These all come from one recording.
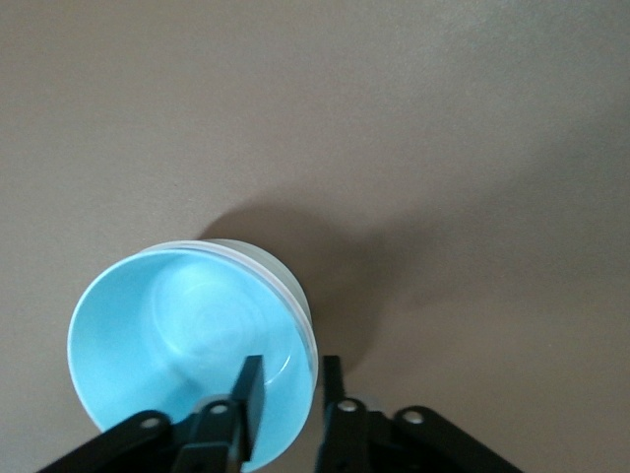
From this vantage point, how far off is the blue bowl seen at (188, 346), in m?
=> 0.210m
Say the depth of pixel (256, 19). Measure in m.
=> 0.182m
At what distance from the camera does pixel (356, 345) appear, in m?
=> 0.210m
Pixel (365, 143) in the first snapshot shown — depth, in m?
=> 0.187m
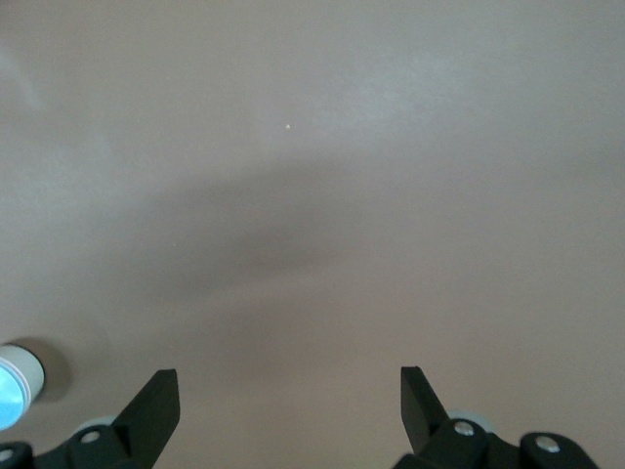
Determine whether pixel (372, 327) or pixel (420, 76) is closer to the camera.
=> Pixel (420, 76)
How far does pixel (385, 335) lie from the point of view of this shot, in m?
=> 0.563m
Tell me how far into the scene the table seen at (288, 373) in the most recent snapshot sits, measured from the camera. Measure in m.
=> 0.589m
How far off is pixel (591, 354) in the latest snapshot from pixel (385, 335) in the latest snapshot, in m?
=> 0.307m
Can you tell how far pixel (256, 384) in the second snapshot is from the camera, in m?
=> 0.597m
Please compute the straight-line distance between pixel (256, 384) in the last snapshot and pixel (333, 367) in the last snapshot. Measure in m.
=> 0.126m
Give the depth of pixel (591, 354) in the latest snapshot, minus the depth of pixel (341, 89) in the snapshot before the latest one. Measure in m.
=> 0.373m
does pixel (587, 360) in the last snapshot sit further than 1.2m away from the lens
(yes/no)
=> No
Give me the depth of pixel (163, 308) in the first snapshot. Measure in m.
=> 0.203m
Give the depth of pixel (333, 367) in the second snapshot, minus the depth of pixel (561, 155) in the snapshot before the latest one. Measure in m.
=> 0.409m
